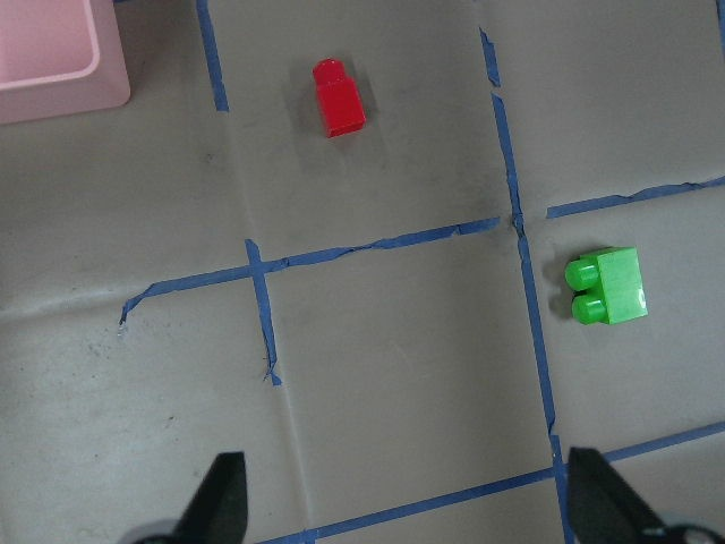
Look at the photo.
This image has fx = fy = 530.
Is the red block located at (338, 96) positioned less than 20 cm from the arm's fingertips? no
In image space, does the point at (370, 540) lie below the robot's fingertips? yes
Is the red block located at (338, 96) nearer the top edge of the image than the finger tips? yes
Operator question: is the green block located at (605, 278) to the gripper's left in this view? no
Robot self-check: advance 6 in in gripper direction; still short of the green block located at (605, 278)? yes
